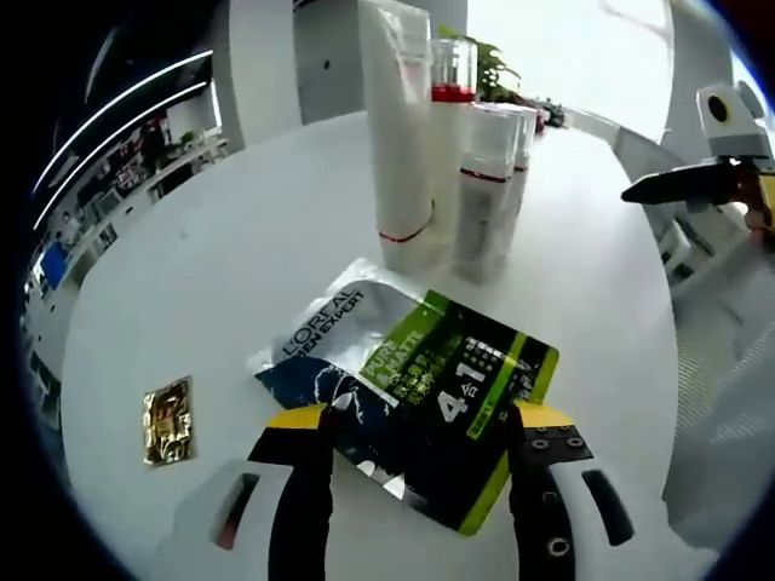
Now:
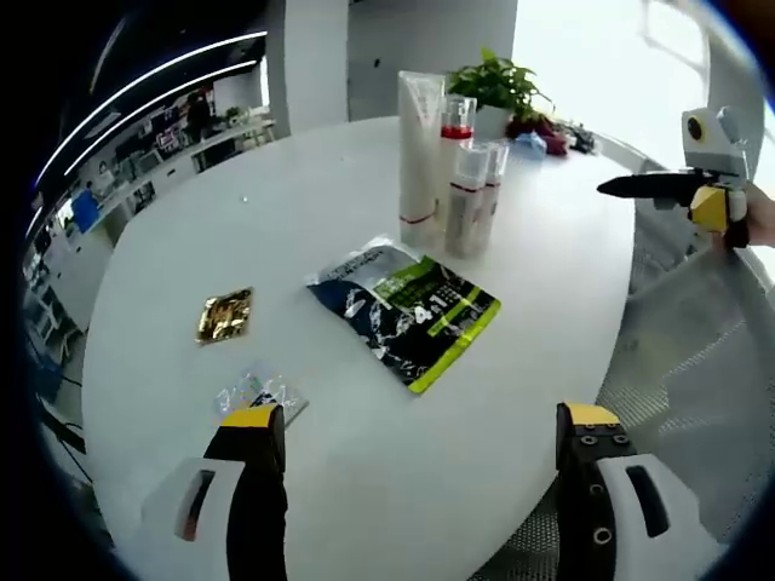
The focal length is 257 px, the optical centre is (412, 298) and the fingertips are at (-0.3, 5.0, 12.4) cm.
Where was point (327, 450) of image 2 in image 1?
out of view
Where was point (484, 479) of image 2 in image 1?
out of view
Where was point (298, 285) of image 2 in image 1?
[245, 373]
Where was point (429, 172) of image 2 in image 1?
[419, 156]
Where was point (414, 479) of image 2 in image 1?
out of view
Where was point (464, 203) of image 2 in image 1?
[488, 202]
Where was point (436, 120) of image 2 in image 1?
[423, 75]
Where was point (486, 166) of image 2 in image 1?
[515, 139]
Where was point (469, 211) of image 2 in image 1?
[495, 212]
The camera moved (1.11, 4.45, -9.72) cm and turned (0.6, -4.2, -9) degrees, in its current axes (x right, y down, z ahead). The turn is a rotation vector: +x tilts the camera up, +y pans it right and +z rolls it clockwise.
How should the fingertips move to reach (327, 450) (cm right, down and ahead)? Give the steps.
In image 1: out of view, so can't triangulate
Depth by eye ≈ 14.1 cm
Right of the camera ≈ -5.7 cm
Down from the camera ≈ 10.1 cm
From the fingertips = (right, down, depth) − fingertips = (-5.7, 10.1, 14.1) − (-0.3, 5.0, 12.4) = (-5.4, 5.1, 1.7) cm
Is that point where the fingertips would close? no
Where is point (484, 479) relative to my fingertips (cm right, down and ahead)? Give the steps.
In image 1: out of view, so can't triangulate
Depth by eye ≈ 13.1 cm
Right of the camera ≈ 4.7 cm
Down from the camera ≈ 11.8 cm
From the fingertips = (right, down, depth) − fingertips = (4.7, 11.8, 13.1) − (-0.3, 5.0, 12.4) = (5.0, 6.8, 0.7) cm
Is that point where the fingertips would close? no
